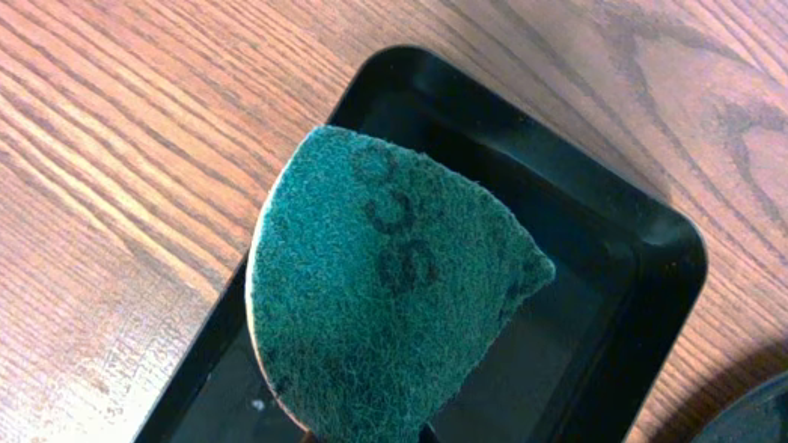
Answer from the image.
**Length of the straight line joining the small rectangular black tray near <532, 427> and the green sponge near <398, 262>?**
Approximately 20.5 cm

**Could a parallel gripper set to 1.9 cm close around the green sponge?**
No

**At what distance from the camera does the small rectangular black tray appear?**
Approximately 25.4 cm

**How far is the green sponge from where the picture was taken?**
Approximately 8.4 cm

